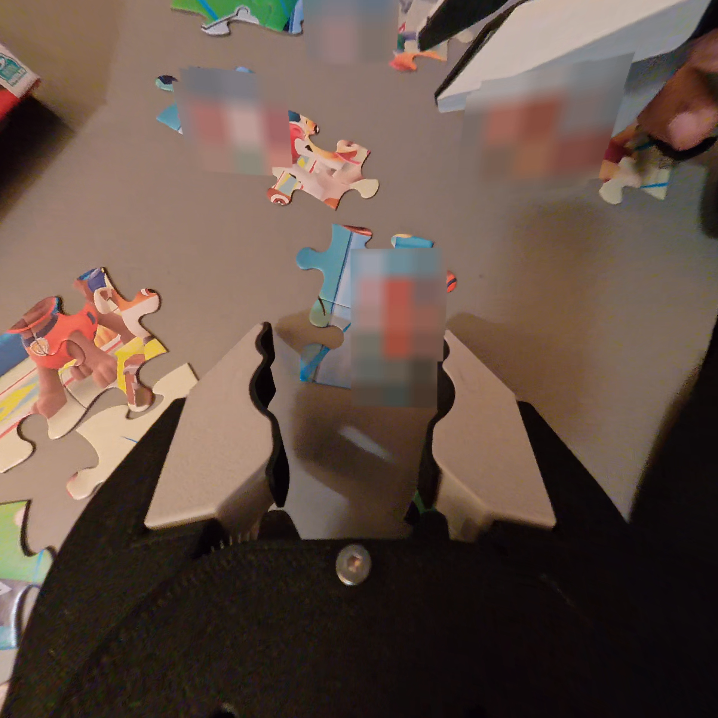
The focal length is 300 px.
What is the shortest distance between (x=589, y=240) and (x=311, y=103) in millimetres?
182

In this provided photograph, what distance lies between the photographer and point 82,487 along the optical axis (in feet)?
0.454

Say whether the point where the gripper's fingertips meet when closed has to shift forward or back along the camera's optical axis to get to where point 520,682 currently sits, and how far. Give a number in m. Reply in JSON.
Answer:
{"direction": "back", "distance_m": 0.114}

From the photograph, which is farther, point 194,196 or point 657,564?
point 194,196

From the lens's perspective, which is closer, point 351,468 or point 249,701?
point 249,701

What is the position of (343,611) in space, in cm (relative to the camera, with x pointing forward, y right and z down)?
(4.5, -0.2, 3.8)

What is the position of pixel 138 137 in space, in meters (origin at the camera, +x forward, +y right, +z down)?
(0.171, -0.125, -0.125)

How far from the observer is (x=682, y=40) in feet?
0.261

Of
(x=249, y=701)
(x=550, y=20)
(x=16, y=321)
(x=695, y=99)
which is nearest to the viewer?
(x=249, y=701)

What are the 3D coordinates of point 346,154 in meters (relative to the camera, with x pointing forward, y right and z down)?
(0.176, -0.007, -0.119)

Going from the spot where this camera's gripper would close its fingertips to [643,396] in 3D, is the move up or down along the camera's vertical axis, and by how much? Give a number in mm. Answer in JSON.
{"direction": "down", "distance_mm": 34}

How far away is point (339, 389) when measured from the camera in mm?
152

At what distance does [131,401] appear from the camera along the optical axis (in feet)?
0.479

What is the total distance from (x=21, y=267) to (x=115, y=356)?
0.230 feet

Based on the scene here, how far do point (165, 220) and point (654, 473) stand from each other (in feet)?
0.939

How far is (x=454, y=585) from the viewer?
4.8cm

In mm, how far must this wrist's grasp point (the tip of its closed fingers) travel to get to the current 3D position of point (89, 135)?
189

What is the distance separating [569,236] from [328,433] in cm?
17.5

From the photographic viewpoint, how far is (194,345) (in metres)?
0.153

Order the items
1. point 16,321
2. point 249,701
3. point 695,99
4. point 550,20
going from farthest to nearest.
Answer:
point 16,321 → point 695,99 → point 550,20 → point 249,701

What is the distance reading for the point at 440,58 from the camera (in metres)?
0.190

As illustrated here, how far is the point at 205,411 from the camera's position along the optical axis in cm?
8.6

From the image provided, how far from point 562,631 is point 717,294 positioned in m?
0.229

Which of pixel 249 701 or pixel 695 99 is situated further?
pixel 695 99

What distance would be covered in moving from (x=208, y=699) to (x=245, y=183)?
7.80 inches

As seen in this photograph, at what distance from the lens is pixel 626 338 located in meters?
0.164

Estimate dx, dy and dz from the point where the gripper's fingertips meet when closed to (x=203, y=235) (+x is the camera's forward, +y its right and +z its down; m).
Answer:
(0.010, -0.084, -0.053)
